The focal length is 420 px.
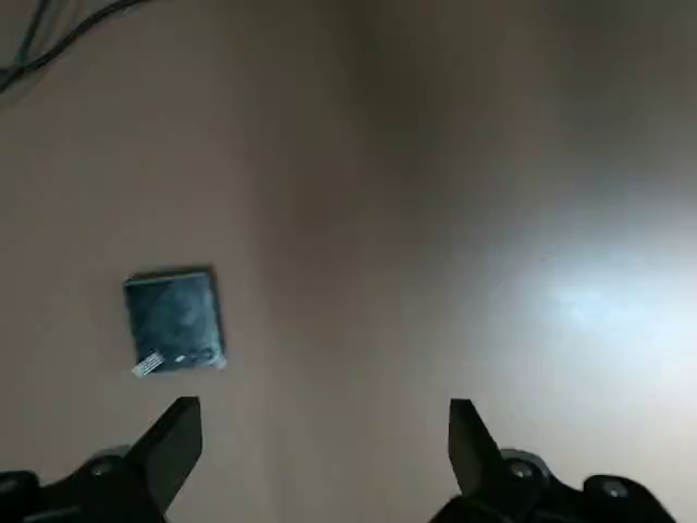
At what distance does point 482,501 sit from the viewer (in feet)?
0.27

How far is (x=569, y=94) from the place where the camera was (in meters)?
0.40

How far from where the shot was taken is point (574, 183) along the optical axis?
41.1 centimetres

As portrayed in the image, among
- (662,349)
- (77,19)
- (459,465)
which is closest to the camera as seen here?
(459,465)

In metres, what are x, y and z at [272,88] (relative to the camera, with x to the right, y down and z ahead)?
(-0.069, -0.158, 0.372)

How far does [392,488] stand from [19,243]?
41.1 cm

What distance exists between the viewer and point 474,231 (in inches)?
15.92

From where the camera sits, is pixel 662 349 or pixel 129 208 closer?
pixel 129 208

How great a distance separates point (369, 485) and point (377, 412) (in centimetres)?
7.5

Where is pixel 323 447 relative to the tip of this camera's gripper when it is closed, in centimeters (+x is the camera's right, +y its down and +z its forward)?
(-1.7, 12.3, 25.2)

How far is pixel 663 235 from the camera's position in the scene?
427 millimetres

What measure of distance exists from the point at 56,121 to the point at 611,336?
0.56 meters

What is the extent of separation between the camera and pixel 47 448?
0.38m

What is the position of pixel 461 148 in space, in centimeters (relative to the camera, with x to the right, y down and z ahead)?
(10.4, -11.1, 39.6)

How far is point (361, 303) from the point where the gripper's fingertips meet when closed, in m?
0.24

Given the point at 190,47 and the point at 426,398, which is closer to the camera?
the point at 190,47

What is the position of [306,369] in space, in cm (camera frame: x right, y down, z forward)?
(-4.1, 9.7, 39.9)

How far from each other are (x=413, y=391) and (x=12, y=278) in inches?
14.77

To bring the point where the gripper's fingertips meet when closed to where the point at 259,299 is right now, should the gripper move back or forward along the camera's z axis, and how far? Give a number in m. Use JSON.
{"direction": "forward", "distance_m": 0.233}

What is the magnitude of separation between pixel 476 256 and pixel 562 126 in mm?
150

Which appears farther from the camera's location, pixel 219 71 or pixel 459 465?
pixel 219 71

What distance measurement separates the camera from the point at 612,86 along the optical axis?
1.334 ft

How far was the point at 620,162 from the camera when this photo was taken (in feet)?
1.36

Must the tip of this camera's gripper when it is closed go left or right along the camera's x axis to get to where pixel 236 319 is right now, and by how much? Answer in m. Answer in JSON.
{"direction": "left", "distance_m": 0.096}

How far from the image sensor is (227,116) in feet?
1.21

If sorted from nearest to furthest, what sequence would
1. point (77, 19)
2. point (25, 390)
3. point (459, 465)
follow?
point (459, 465), point (77, 19), point (25, 390)

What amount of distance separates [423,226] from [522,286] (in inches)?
4.60
